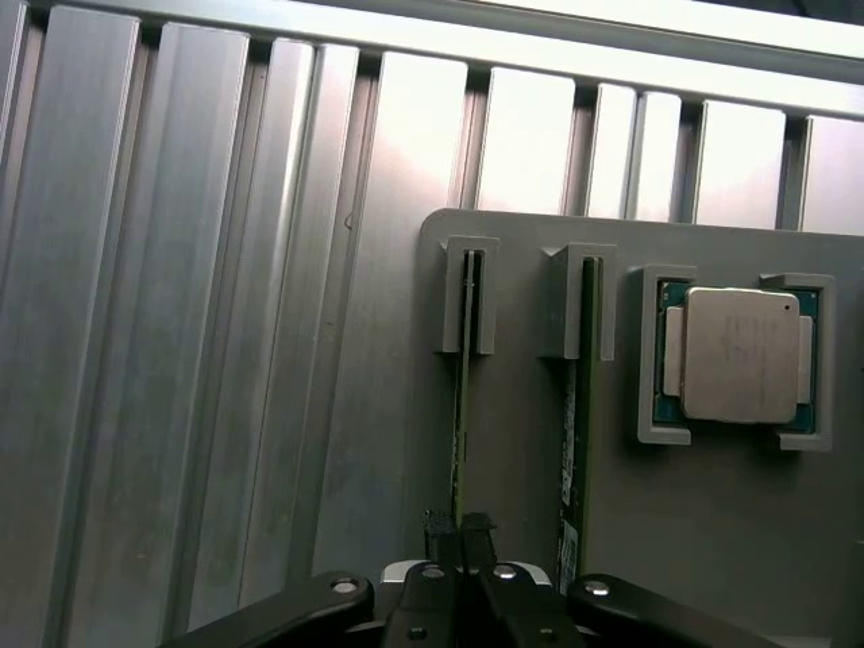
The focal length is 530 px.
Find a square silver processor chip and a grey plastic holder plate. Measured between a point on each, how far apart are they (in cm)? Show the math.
Square silver processor chip: pixel (739, 377), depth: about 17.0 cm
Grey plastic holder plate: pixel (726, 523), depth: about 18.2 cm
Gap across the image: about 5.2 cm
Depth gap = 18.2 - 17.0 = 1.2 cm
Straight-line distance = sqrt(gap across the image^2 + depth gap^2) = sqrt(5.2^2 + 1.2^2) = 5.3 cm
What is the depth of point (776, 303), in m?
0.171
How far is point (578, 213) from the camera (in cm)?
19.1
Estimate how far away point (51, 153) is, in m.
0.186
